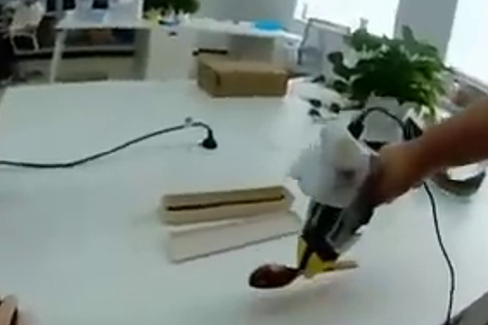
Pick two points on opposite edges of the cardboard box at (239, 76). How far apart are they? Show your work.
Actual size ≈ 32.9 cm
Endpoints: (198, 76), (288, 76)
Apparent size = 288 − 198 = 90 px
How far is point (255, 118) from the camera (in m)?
1.073
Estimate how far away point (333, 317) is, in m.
0.444
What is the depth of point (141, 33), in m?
3.454
